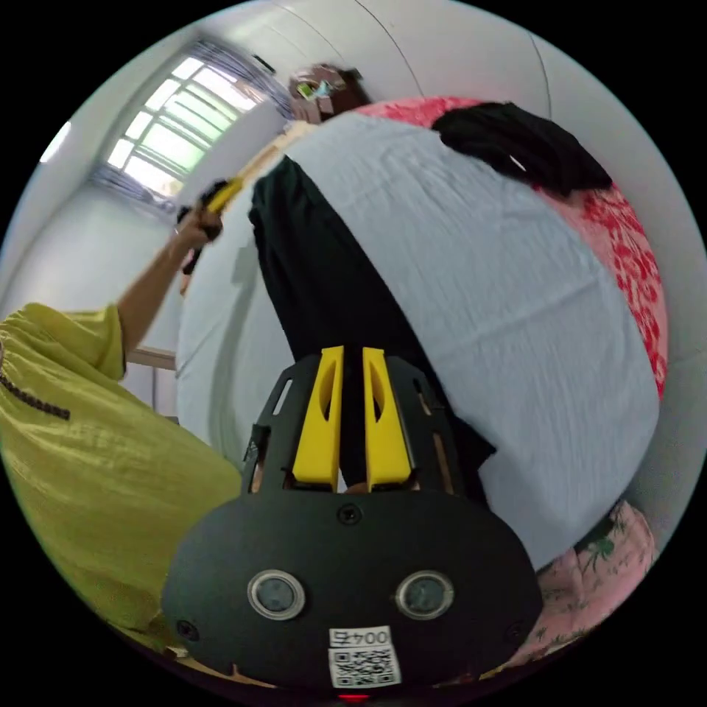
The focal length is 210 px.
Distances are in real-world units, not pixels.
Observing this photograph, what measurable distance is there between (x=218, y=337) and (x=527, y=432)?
718mm

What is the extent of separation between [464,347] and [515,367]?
0.223ft

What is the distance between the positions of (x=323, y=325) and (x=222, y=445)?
0.435 metres

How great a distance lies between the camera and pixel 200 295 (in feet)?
2.278

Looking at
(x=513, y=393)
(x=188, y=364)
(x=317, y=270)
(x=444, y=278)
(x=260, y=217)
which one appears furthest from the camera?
(x=188, y=364)

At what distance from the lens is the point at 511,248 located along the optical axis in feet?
0.698

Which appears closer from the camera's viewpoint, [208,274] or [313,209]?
[313,209]

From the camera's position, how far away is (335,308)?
32.1 centimetres

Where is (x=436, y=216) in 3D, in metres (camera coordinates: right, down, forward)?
(0.132, -0.231, 0.272)

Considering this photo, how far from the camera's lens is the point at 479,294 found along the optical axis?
0.230m

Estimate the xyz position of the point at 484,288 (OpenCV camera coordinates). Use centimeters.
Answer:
(17.0, -9.2, 22.8)

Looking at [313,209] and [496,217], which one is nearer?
[496,217]

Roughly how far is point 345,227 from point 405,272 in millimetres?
175

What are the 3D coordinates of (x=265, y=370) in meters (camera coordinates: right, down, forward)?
(-0.183, 0.023, 0.397)

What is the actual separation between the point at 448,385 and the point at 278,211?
59.0 centimetres

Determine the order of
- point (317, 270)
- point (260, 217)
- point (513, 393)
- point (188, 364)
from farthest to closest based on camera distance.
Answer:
point (188, 364) → point (260, 217) → point (317, 270) → point (513, 393)

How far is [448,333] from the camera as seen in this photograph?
24.4cm

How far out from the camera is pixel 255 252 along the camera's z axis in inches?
19.86

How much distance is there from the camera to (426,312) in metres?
0.262

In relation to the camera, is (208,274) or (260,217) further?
(208,274)

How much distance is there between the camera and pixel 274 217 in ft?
1.495

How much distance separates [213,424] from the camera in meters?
0.489

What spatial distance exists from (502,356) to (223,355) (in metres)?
0.612
